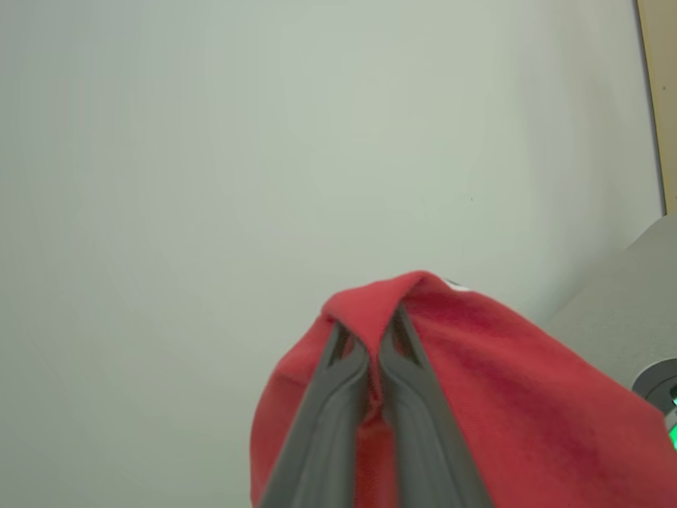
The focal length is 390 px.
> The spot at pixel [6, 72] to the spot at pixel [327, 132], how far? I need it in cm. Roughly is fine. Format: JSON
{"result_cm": 46}
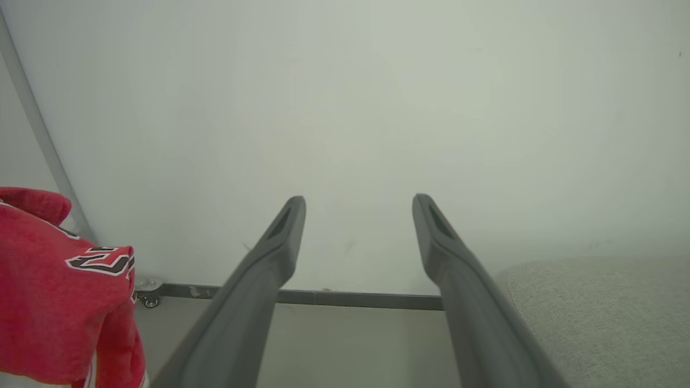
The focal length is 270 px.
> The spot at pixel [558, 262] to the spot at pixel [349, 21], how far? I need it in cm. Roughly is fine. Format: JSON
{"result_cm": 51}
